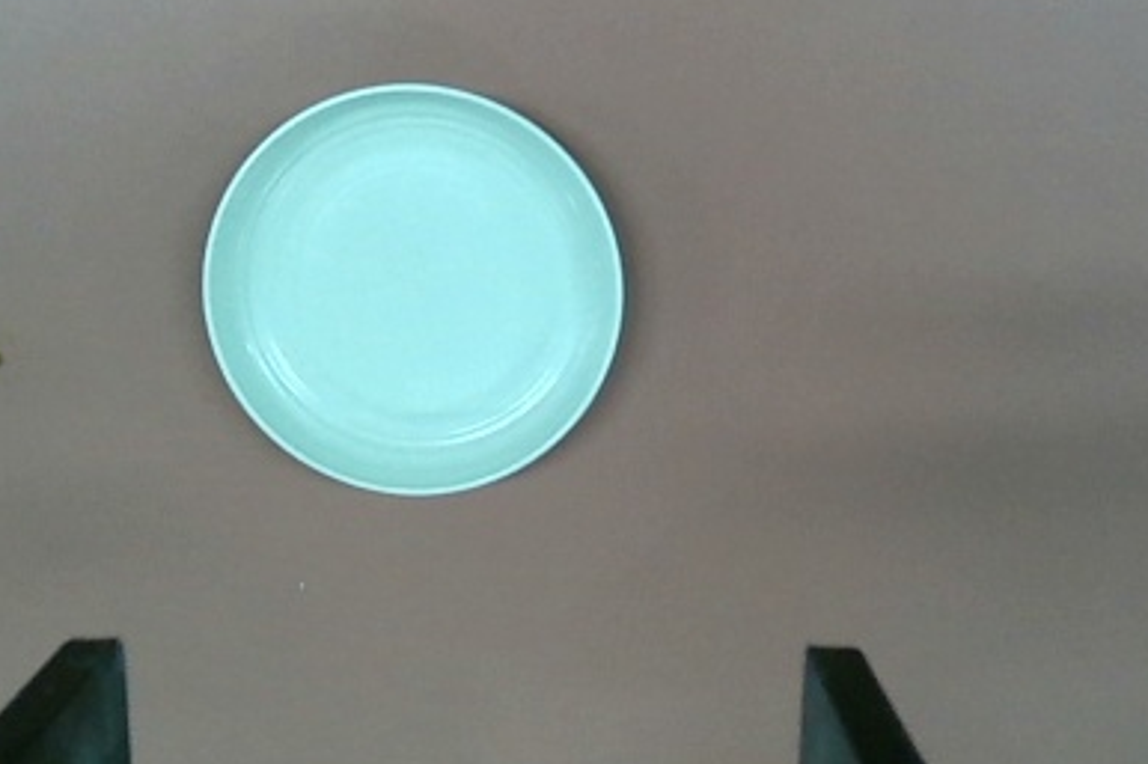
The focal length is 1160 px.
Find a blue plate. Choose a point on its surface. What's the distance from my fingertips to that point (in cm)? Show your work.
Where the fingertips would meet: at (475, 673), depth: about 16.4 cm
Blue plate: at (414, 266), depth: about 56.4 cm
Ahead = object depth - fingertip depth = 56.4 - 16.4 = 40.0 cm
Right of the fingertips: about -5.6 cm
Down from the fingertips: about -5.4 cm
Straight-line distance = sqrt(ahead^2 + right^2 + down^2) = sqrt(40.0^2 + (-5.6)^2 + (-5.4)^2) = 40.7 cm
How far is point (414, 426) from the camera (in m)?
0.575
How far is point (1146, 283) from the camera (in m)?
0.560
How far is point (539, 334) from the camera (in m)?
0.567
